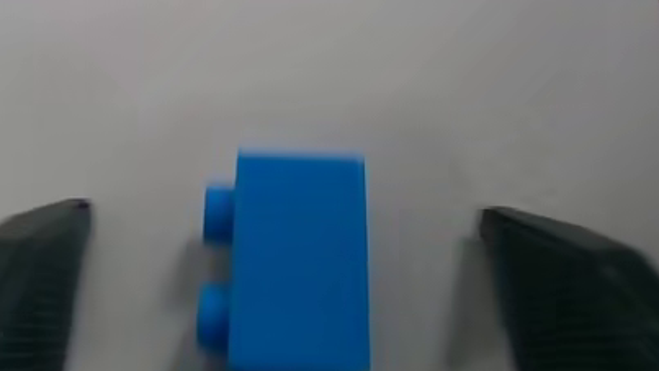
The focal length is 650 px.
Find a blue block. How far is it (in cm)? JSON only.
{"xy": [286, 321], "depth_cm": 8.3}
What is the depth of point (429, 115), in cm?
11.0
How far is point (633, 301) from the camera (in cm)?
6.7
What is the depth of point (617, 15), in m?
0.114
